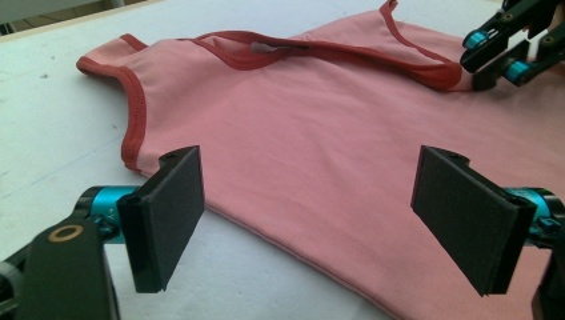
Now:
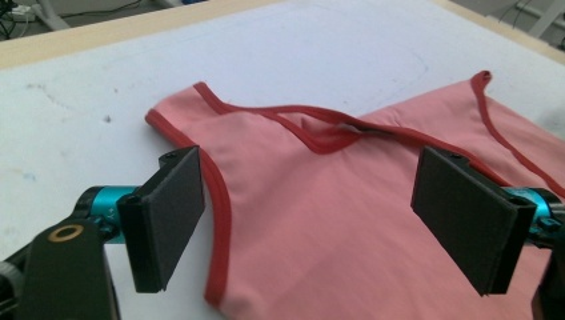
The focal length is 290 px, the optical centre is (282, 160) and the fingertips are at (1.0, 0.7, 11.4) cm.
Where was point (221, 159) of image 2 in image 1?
[143, 76]
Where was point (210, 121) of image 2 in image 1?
[134, 54]
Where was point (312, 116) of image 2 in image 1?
[225, 38]
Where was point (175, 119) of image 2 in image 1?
[103, 60]
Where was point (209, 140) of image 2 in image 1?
[133, 67]
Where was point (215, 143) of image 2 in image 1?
[138, 67]
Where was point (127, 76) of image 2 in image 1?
[64, 48]
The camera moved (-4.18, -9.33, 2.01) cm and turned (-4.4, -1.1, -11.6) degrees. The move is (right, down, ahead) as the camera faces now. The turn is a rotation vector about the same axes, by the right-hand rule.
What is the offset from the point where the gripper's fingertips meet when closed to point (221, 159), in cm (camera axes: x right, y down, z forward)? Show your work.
Same point in image 1: (143, 76)
Lens distortion: small
Without the rotation = (143, 76) rotated by (4.4, 1.1, 11.6) degrees = (168, 26)
Shift in y = 26 − 159 = -133 px
Pixels from centre = 26 − 160 = -134 px
Depth = (focal length × move down − pixels from centre × move ahead) ÷ shift = (290 × (-9.33) − (-134) × 2.01) ÷ (-133) = (-2705.7 − (-269.34)) ÷ (-133) = -2436.36 ÷ (-133) = 18.3 cm
Right of the camera = (x − centre x) × depth ÷ focal length = (221 − 282) × 18.3 ÷ 290 = -3.8 cm
Down from the camera = (y − centre y) × depth ÷ focal length = (159 − 160) × 18.3 ÷ 290 = -0.1 cm
From the fingertips = (right, down, depth) − fingertips = (-3.8, -0.1, 18.3) − (1.0, 0.7, 11.4) = (-4.8, -0.8, 6.9) cm
Between the fingers? no
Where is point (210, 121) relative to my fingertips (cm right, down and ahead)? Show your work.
Same point in image 1: (134, 54)
Lens distortion: small
Without the rotation = (134, 54) rotated by (4.4, 1.1, 11.6) degrees = (163, 1)
Shift in y = 1 − 121 = -120 px
Pixels from centre = 1 − 160 = -159 px
Depth = (focal length × move down − pixels from centre × move ahead) ÷ shift = (290 × (-9.33) − (-159) × 2.01) ÷ (-120) = (-2705.7 − (-319.59)) ÷ (-120) = -2386.11 ÷ (-120) = 19.9 cm
Right of the camera = (x − centre x) × depth ÷ focal length = (210 − 282) × 19.9 ÷ 290 = -4.9 cm
Down from the camera = (y − centre y) × depth ÷ focal length = (121 − 160) × 19.9 ÷ 290 = -2.7 cm
From the fingertips = (right, down, depth) − fingertips = (-4.9, -2.7, 19.9) − (1.0, 0.7, 11.4) = (-5.9, -3.4, 8.5) cm
Between the fingers? no
